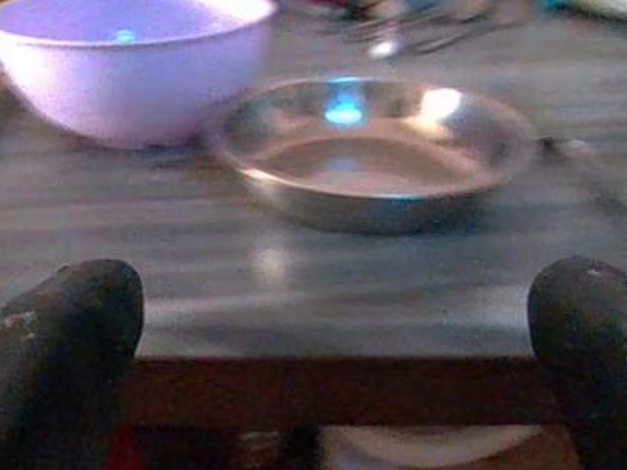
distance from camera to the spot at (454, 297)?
I'd estimate 22.2 cm.
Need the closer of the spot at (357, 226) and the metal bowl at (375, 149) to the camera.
The spot at (357, 226) is closer.
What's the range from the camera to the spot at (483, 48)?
The camera is 51.6 cm from the spot at (483, 48).
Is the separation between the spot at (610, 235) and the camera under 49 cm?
yes
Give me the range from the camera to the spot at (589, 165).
Approximately 31.2 cm.
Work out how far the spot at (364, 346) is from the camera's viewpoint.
21.1 cm or so.
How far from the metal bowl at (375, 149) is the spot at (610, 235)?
About 11.4 cm, straight-line.
